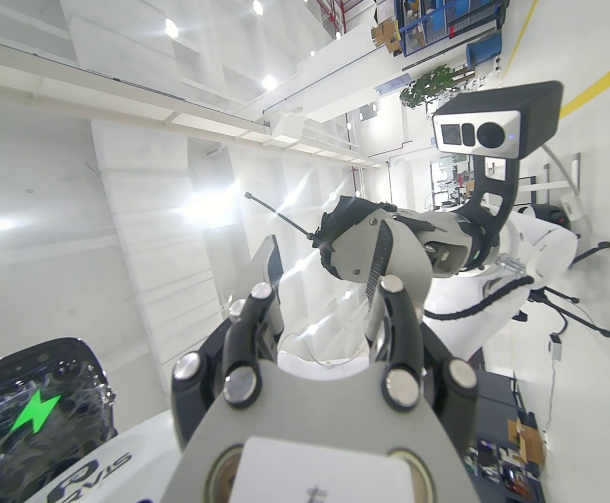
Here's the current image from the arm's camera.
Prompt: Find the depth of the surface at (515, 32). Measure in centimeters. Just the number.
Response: 293.2

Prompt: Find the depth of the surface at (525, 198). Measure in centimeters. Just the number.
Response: 264.6

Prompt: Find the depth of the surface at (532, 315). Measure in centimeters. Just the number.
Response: 291.3

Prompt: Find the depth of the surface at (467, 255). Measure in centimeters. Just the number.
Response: 16.9

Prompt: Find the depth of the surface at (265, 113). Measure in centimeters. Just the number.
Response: 571.1

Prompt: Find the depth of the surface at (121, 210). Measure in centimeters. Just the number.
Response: 373.6

